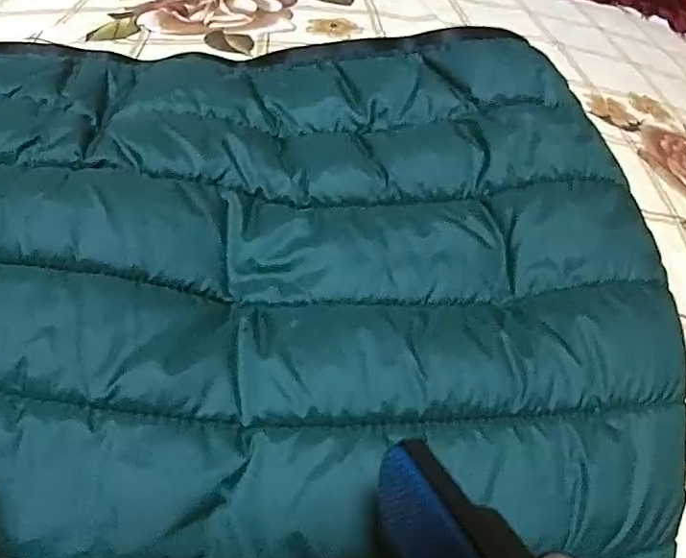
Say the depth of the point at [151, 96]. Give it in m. 0.221 metres
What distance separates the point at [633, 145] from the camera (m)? 0.451 metres
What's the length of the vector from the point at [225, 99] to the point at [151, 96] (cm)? 3.1 centimetres
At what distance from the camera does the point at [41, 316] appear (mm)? 143 millimetres
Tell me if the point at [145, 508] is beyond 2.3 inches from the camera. yes
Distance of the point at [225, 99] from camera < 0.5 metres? yes
